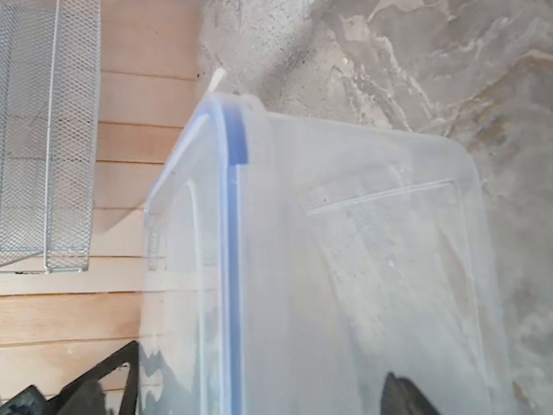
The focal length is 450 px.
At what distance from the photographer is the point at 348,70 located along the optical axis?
0.223 m

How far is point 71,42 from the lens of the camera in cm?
52.4

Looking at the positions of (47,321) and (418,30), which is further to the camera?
(47,321)

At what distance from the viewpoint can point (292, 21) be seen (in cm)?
29.1

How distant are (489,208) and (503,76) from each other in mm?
38

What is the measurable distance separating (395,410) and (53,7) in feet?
1.909

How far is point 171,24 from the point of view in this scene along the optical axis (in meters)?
0.646

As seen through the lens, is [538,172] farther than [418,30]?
No

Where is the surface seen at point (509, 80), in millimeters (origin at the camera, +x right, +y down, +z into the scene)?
(70, -37, 135)

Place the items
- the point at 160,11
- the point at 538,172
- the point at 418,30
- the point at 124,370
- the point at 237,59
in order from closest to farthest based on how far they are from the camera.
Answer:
the point at 538,172, the point at 418,30, the point at 124,370, the point at 237,59, the point at 160,11

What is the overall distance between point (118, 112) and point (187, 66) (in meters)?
0.124

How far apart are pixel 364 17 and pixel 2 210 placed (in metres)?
0.506

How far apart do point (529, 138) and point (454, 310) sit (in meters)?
0.061

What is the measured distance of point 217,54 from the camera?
494mm

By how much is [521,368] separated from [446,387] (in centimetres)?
3.4

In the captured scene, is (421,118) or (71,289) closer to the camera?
(421,118)

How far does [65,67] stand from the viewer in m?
0.527

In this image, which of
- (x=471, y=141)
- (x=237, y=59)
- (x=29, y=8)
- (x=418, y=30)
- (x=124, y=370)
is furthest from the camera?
(x=29, y=8)

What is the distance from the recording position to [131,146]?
0.651 metres

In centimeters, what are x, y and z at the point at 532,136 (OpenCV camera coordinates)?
(7.2, -2.0, 12.9)

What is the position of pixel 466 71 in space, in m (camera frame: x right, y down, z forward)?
(0.064, -0.044, 0.150)

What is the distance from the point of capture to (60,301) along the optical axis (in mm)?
645

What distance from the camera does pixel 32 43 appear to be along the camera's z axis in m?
0.514
